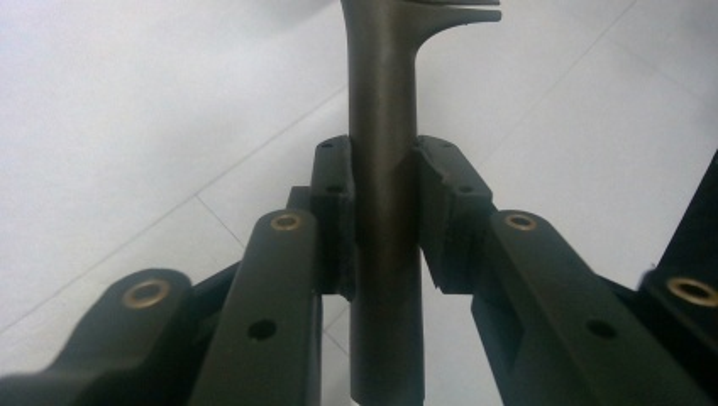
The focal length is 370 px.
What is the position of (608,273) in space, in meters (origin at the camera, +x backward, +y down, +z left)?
(-0.197, 0.038, -0.135)

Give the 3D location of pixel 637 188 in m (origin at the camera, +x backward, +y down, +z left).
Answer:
(-0.224, -0.009, -0.171)

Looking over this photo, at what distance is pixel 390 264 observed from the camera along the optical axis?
9.7 cm

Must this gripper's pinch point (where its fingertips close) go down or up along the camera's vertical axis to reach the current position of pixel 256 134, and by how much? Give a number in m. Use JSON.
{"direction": "up", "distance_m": 0.034}

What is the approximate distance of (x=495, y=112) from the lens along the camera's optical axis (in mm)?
234

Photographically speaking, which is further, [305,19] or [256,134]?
[305,19]

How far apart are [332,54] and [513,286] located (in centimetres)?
20.9

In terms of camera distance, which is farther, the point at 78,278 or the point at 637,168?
the point at 637,168

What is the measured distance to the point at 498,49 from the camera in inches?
10.22

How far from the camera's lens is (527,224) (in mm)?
80

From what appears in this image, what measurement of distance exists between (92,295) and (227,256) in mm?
58

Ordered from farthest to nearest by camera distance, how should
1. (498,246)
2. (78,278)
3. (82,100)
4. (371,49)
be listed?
(82,100), (78,278), (371,49), (498,246)

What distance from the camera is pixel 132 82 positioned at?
0.684 feet

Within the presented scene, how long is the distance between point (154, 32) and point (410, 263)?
22.4cm

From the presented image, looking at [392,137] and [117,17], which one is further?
[117,17]

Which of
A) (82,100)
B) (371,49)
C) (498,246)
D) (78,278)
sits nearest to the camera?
(498,246)

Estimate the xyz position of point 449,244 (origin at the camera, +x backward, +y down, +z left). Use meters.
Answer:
(-0.084, 0.009, -0.021)

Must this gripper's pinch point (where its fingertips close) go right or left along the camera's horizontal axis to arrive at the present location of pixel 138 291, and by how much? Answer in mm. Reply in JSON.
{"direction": "left", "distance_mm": 42}

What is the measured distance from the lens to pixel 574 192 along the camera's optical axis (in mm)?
216

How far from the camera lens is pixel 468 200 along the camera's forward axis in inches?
3.20

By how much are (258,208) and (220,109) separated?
6.7cm

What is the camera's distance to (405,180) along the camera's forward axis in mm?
100

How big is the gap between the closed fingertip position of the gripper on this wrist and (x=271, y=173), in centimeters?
10.3

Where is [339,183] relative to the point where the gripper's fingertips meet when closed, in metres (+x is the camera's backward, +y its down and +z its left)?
(0.020, 0.000, 0.009)

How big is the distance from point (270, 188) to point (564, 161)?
0.177 metres

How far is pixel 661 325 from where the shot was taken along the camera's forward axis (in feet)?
0.199
